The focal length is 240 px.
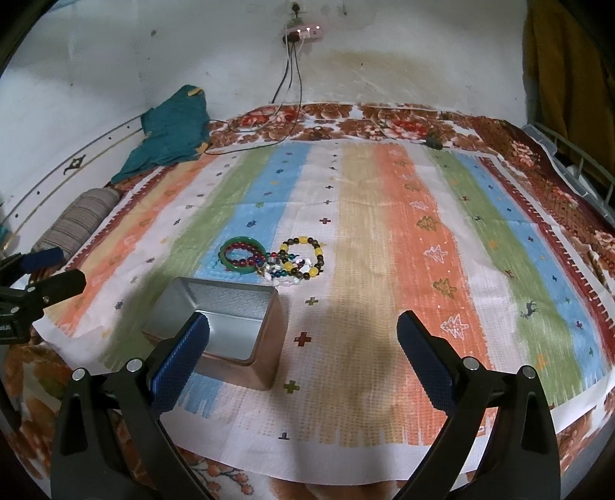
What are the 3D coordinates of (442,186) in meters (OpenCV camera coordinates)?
(0.330, -0.158, 0.495)

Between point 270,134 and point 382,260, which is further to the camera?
point 270,134

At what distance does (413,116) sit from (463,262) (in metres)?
0.788

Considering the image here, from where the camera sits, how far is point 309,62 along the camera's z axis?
80.5 centimetres

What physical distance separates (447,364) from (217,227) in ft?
1.489

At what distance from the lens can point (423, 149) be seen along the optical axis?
0.670 meters

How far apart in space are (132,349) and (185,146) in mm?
856

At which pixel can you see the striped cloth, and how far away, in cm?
[384, 250], 35.7 cm

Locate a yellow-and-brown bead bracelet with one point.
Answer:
(308, 256)

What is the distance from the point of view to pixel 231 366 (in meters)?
0.184

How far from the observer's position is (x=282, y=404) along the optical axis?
195mm

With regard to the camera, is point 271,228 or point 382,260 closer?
point 382,260

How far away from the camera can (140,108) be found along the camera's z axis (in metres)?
0.920

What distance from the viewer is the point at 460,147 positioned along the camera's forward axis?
685 millimetres

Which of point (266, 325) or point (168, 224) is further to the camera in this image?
point (168, 224)

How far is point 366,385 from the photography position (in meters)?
0.208

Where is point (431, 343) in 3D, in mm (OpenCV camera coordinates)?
(48, 36, 78)

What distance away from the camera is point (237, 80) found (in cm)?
89.8

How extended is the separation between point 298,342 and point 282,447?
0.120 meters

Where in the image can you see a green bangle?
[240, 257]
